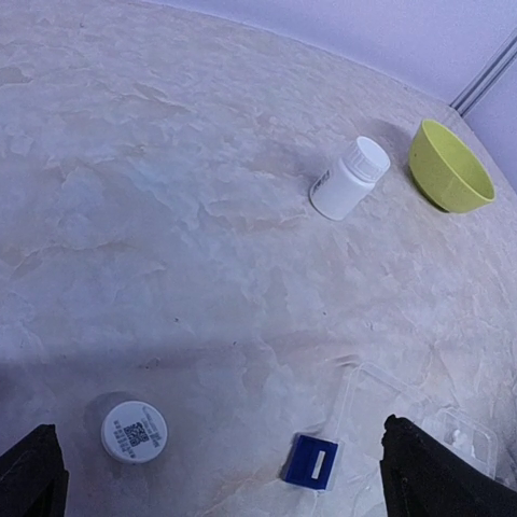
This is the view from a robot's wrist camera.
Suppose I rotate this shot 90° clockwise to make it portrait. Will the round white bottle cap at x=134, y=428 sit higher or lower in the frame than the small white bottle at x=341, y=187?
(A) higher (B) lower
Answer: (A) higher
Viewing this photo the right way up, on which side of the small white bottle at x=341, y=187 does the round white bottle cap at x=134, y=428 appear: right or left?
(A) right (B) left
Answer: (B) left
